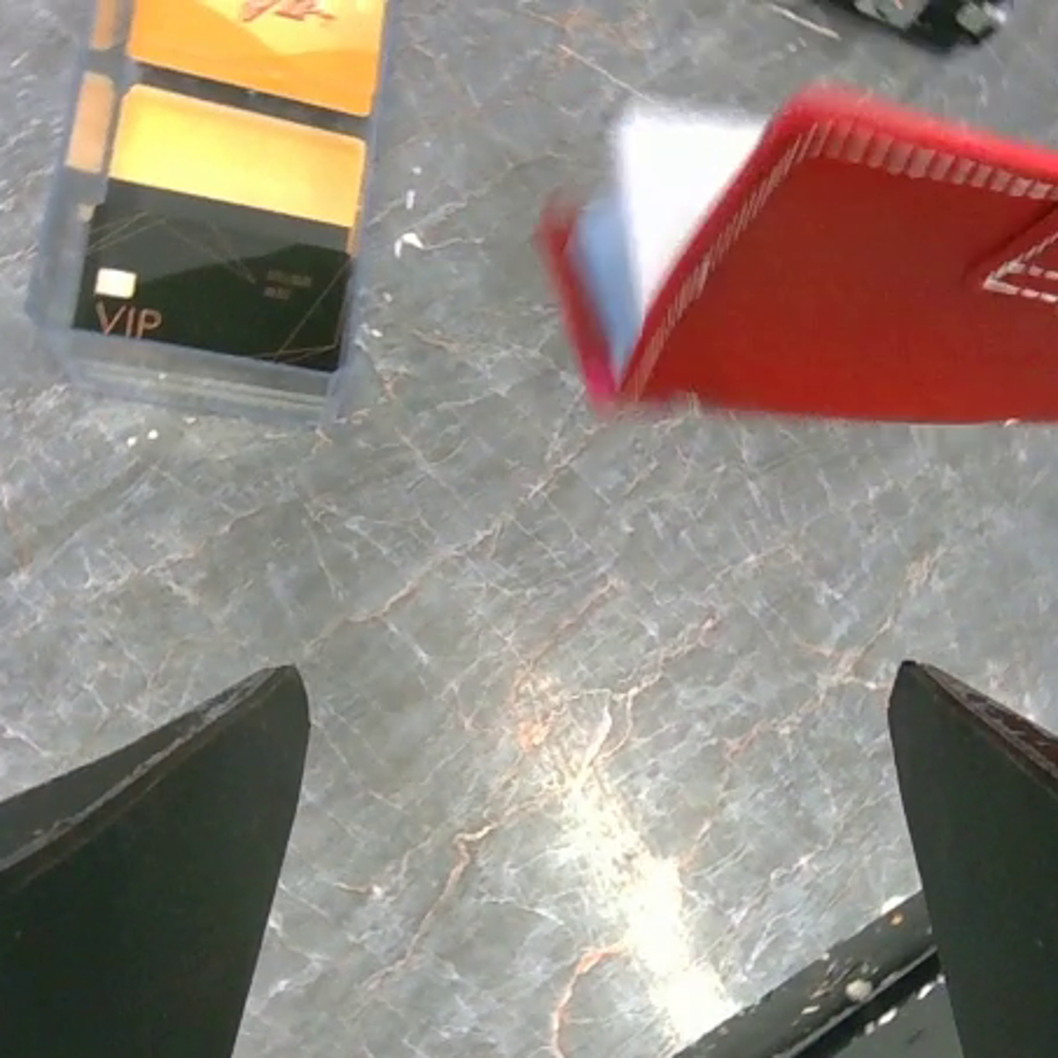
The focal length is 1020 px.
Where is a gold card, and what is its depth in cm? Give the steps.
Location: (288, 47)
Edges: (131, 58), (379, 58)
Apparent span = 379 - 131 = 248 px
Physical span ≈ 8.8 cm
Depth = focal length · physical span / apparent span = 1020 · 8.8 / 248 = 36.2 cm
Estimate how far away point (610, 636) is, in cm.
40.2
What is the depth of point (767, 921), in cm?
40.5
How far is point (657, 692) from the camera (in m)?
0.405
